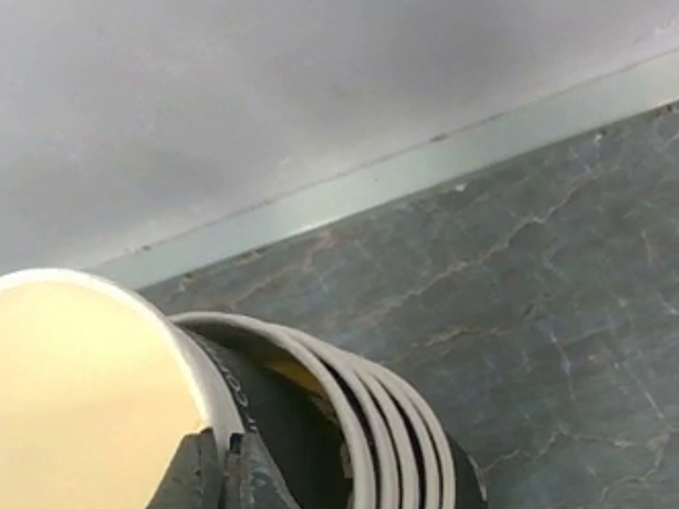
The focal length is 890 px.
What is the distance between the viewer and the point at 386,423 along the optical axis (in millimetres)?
242

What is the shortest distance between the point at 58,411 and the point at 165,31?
17.0 cm

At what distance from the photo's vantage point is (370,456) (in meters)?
0.221

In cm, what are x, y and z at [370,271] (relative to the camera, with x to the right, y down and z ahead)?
(1.3, 0.9, 40.5)

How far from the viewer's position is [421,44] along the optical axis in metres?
0.357

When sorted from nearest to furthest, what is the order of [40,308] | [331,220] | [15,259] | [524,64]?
1. [40,308]
2. [524,64]
3. [331,220]
4. [15,259]

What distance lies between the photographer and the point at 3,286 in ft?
0.561

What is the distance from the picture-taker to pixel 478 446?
36.4cm

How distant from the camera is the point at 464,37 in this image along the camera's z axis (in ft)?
1.180

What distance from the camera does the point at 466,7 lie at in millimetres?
343

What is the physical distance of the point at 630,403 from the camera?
0.349 m

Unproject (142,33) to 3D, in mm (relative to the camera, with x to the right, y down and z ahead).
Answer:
(-70, -77, 317)

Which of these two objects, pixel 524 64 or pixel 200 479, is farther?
pixel 524 64

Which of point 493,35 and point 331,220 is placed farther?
point 331,220

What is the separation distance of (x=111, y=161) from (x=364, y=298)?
12.8cm

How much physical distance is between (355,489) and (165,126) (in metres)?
0.211

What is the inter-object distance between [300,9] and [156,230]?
0.172m

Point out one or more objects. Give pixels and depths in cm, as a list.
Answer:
- top cup [25,442]: 18.9 cm
